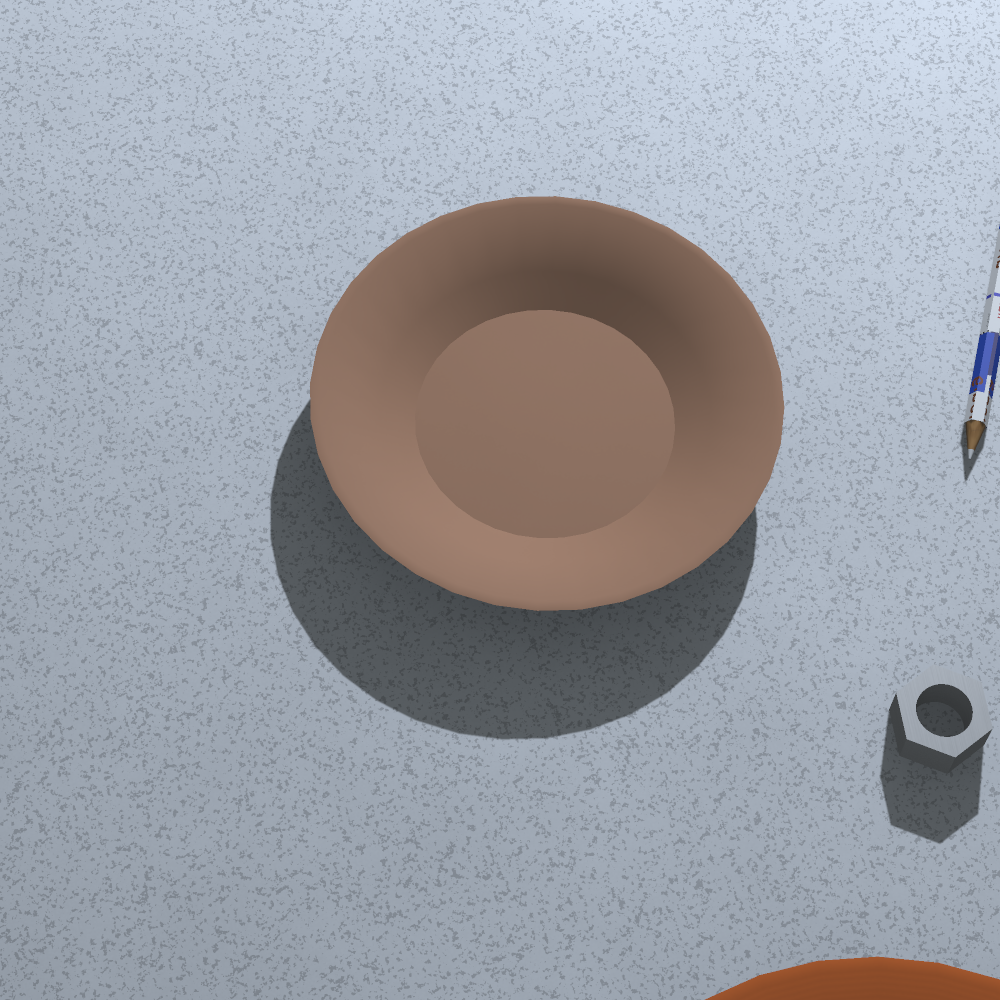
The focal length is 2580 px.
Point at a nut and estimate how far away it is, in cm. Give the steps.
Location: (951, 695)
Endpoints: (893, 700), (987, 736)
Span in the image = sqrt((987 - 893)^2 + (736 - 700)^2) = 101 px
True span: about 2.9 cm
Depth = focal length * true span / span in the image = 2580 * 2.9 / 101 = 74.1 cm
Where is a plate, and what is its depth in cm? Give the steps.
Location: (546, 403)
Endpoints: (310, 403), (783, 403)
Span in the image = 783 - 310 = 473 px
True span: about 14.5 cm
Depth = focal length * true span / span in the image = 2580 * 14.5 / 473 = 79.1 cm
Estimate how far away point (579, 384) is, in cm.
81.1
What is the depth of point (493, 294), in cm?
82.1
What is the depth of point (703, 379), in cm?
80.6
